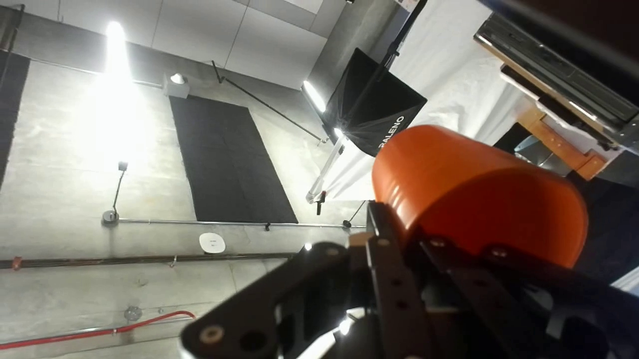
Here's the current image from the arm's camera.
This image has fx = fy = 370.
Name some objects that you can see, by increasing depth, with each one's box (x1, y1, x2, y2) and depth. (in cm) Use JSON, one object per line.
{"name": "black softbox light", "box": [322, 48, 427, 157], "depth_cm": 158.0}
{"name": "orange bracket", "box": [518, 108, 606, 180], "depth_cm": 161.9}
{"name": "white fabric backdrop", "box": [322, 0, 523, 200], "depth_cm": 185.8}
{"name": "black acoustic panel", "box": [0, 51, 30, 185], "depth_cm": 328.1}
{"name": "black acoustic panel", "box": [170, 97, 298, 223], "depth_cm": 394.4}

